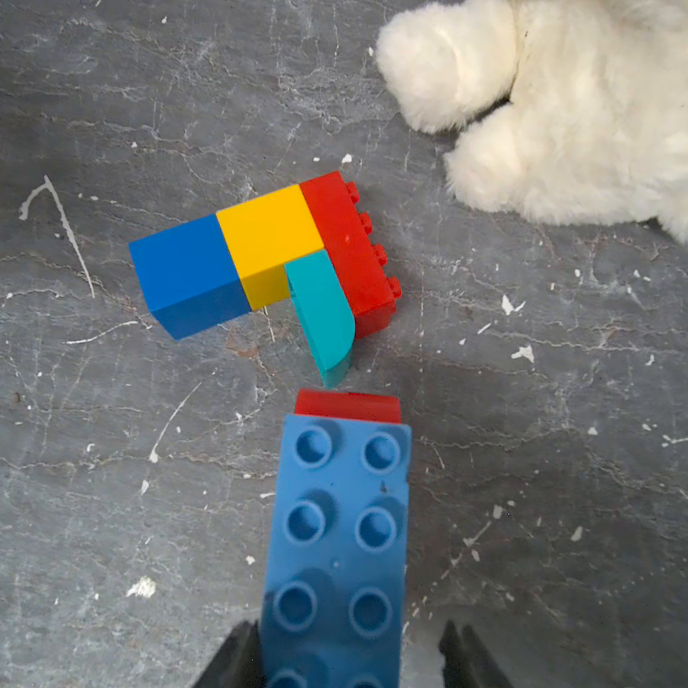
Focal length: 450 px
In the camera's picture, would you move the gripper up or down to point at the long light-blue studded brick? up
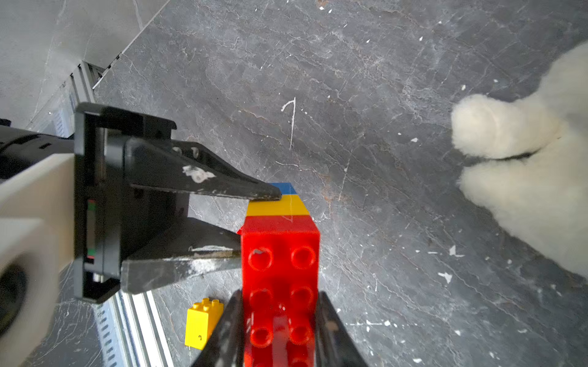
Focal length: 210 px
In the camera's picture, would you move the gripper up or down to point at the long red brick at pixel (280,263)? up
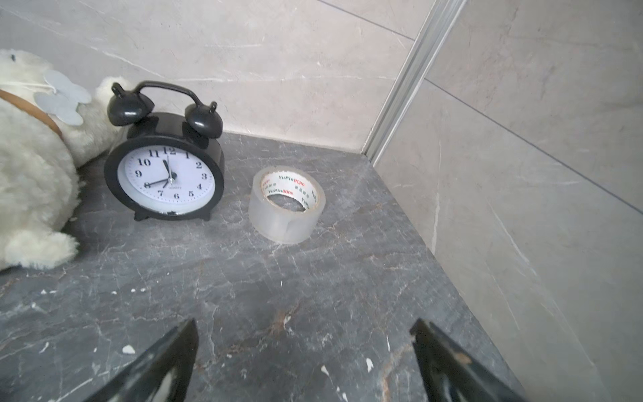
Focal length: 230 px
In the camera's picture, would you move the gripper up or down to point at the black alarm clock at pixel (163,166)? up
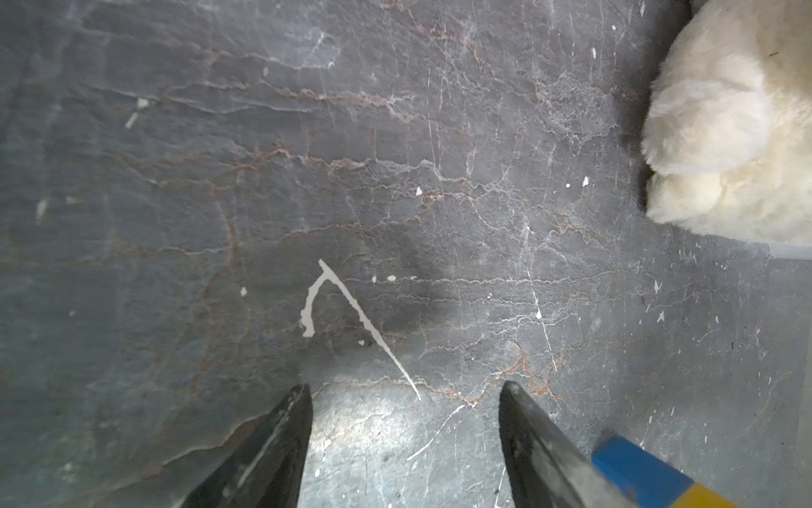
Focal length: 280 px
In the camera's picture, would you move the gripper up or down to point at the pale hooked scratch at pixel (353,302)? up
